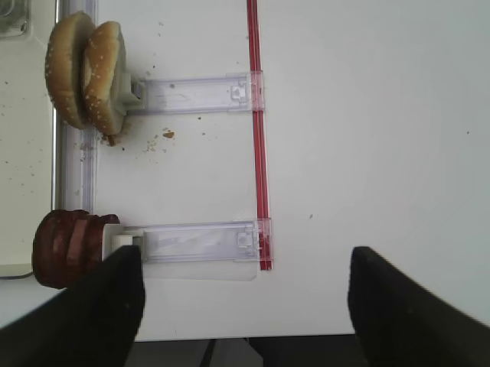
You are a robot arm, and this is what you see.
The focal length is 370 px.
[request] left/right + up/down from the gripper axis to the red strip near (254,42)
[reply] 9 millimetres to the right / 57 millimetres up
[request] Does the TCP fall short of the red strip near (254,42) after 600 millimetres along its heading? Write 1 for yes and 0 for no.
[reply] 0
